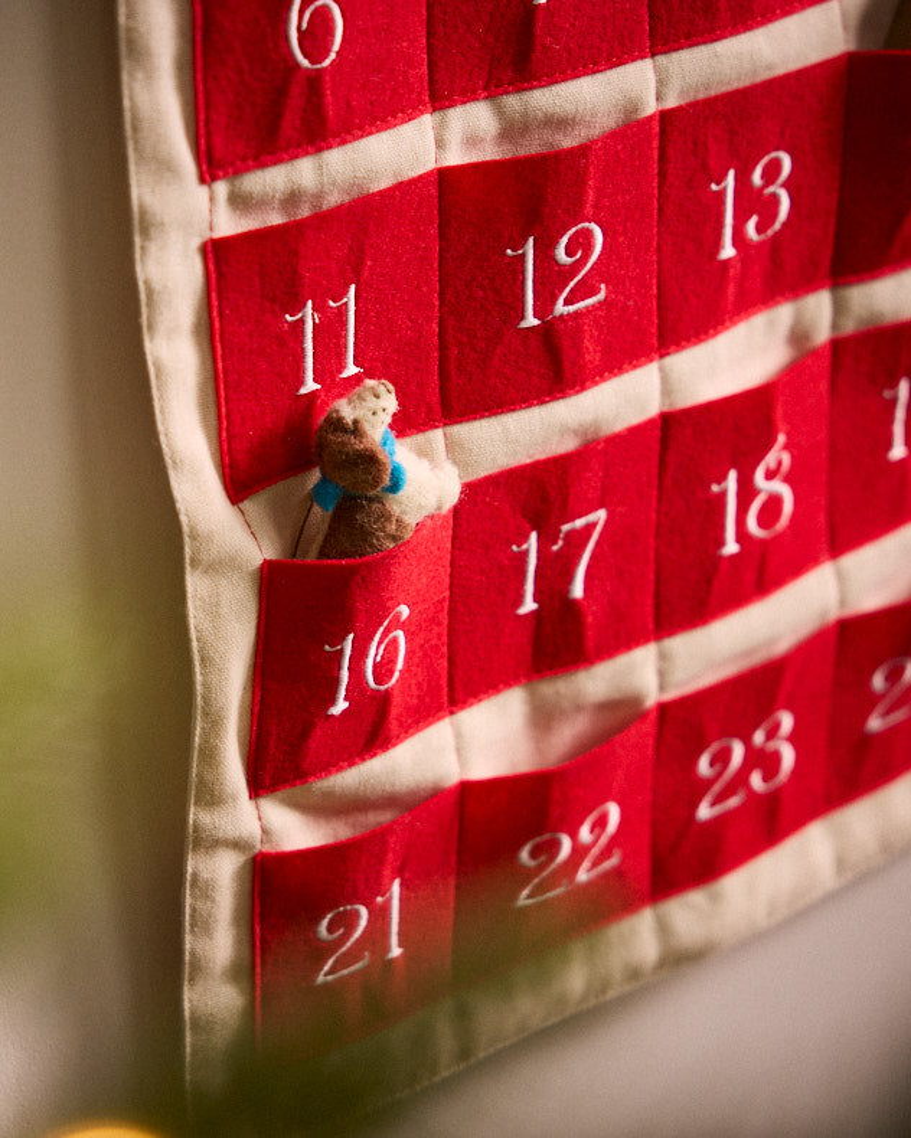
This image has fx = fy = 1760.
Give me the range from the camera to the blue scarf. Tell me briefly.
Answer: Estimated at 0.542 meters.
